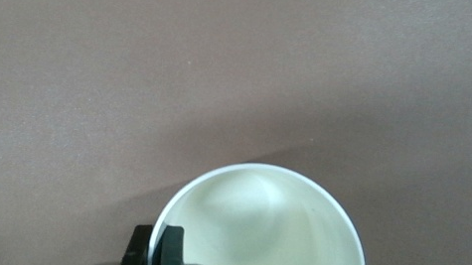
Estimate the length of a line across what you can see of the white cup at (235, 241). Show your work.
Real size ≈ 8.6 cm
Edges: (151, 235), (363, 252)
Apparent size = sqrt((363 - 151)^2 + (252 - 235)^2) = 213 px
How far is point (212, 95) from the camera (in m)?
0.222
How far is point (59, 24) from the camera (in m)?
0.228
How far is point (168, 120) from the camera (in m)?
0.223
